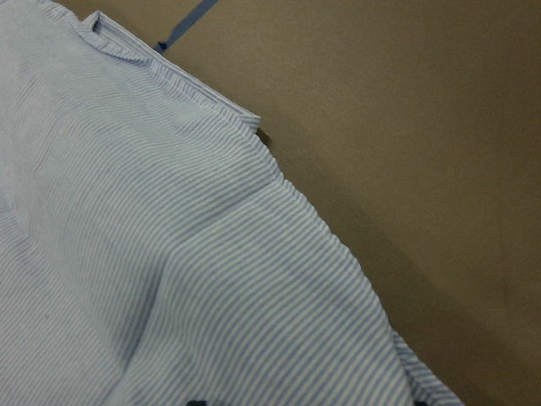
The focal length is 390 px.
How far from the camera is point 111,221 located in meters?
0.170

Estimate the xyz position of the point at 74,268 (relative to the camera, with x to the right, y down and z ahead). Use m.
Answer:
(-0.092, 0.031, 0.182)

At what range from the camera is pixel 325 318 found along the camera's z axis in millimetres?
145

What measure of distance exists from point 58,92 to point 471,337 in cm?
24.3

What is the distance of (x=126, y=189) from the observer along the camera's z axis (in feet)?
0.571

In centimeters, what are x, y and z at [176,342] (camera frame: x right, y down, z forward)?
(-4.0, 5.9, 16.4)

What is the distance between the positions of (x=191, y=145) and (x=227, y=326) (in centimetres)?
8.9

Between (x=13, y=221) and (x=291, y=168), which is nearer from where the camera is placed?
(x=291, y=168)

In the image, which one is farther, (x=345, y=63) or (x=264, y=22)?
(x=264, y=22)

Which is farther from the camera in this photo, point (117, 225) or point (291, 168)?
point (291, 168)

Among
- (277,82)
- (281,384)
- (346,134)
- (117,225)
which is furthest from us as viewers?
(277,82)

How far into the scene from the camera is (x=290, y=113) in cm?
21.0

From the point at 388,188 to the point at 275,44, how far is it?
0.360 ft

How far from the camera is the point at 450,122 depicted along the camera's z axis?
181 millimetres

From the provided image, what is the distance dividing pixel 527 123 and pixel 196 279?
0.158 meters

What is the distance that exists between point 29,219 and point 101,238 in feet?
0.266

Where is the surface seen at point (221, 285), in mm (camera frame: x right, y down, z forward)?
(-20, 33, 156)

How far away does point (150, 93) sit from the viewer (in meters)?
0.226

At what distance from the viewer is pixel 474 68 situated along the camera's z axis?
0.185 m

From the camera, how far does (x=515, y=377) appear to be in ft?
0.473

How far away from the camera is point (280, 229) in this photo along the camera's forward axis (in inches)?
6.55

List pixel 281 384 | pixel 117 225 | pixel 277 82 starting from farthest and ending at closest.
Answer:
pixel 277 82 → pixel 117 225 → pixel 281 384

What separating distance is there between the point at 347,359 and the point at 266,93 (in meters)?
0.145
